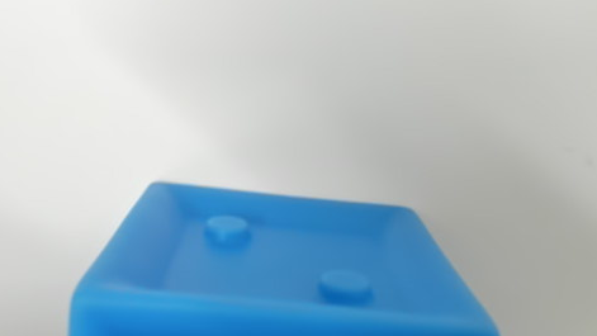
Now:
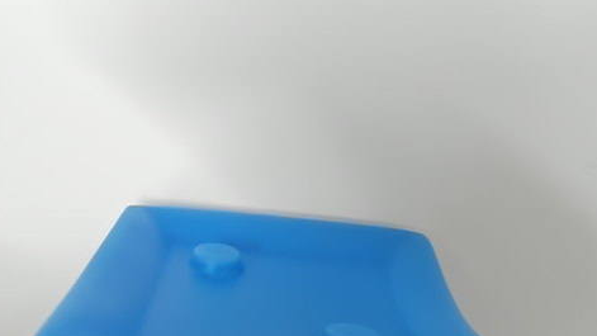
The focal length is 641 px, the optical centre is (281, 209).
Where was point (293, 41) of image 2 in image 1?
[299, 35]
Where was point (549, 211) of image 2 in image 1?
[536, 194]
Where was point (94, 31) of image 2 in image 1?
[117, 25]
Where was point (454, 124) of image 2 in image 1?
[448, 113]
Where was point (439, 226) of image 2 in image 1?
[434, 208]
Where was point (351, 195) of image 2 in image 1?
[352, 179]
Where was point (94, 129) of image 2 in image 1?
[115, 117]
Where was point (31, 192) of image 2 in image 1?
[56, 174]
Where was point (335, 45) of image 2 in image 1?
[338, 39]
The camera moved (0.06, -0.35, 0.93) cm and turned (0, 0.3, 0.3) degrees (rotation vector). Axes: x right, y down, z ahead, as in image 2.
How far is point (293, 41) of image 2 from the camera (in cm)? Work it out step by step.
In image 1: (299, 35)
Lens distortion: small
Corrected for the turn = (299, 35) rotated by (0, -0.3, -0.3) degrees = (295, 35)
Shift in y = 35 − 41 = -6 px, too small to triangulate
Depth by eye ≈ 10.7 cm
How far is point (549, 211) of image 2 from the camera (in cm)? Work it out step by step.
In image 1: (536, 194)
Lens distortion: small
Corrected for the turn = (536, 194) rotated by (0, -0.3, -0.3) degrees = (532, 193)
Shift in y = 193 − 211 = -18 px
Pixels from centre = 193 − 209 = -16 px
Depth = (focal length × move down − pixels from centre × move ahead) / shift = (641 × (-0.35) − (-16) × 0.93) / (-18) = (-224.35 − (-14.88)) / (-18) = -209.47 / (-18) = 11.6 cm
